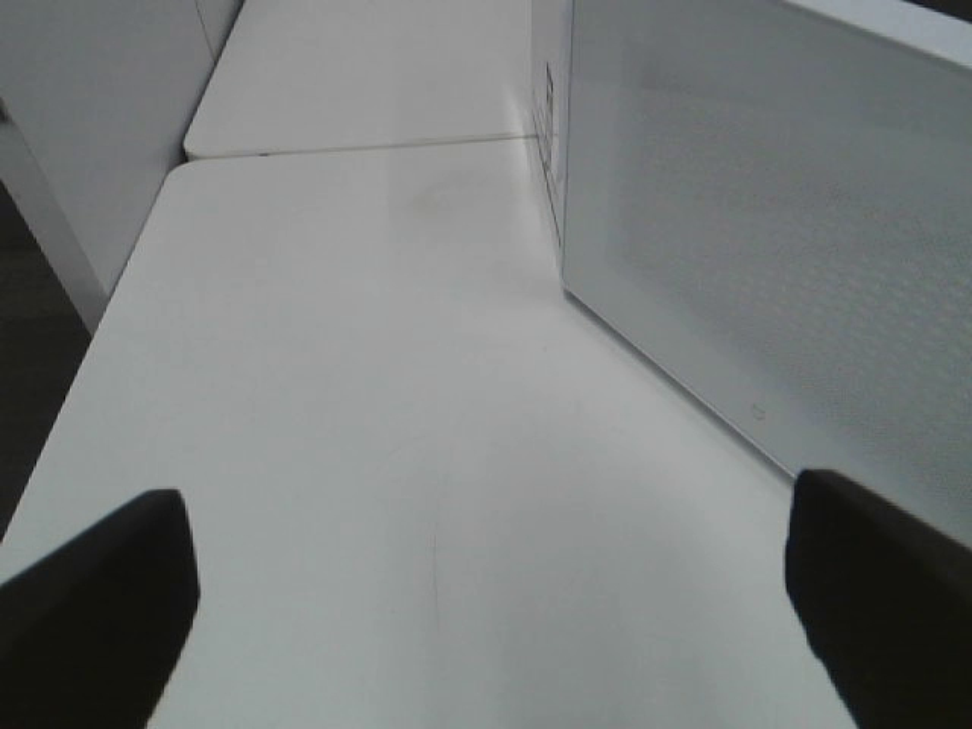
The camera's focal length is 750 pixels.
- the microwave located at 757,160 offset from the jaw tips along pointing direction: 26 cm
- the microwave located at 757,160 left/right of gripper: Right
